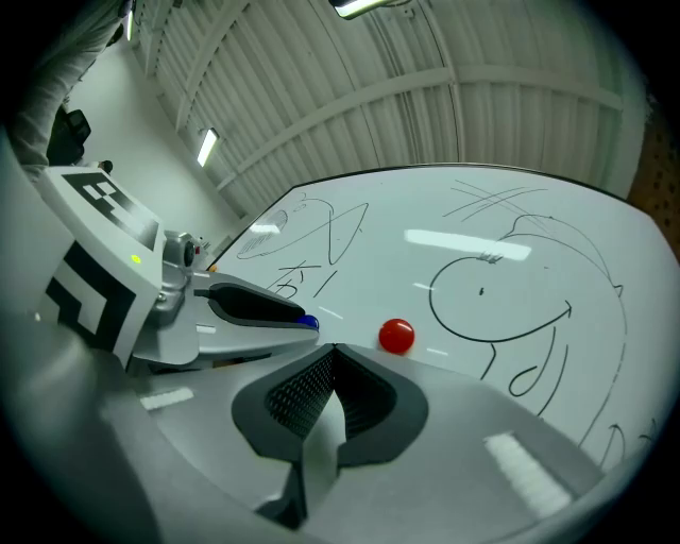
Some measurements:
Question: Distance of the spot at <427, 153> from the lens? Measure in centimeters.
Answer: 110.1

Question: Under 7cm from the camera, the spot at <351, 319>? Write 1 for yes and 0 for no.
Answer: 0

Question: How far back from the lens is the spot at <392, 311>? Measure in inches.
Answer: 5.7

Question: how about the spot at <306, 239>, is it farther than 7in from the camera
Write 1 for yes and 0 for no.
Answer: 1

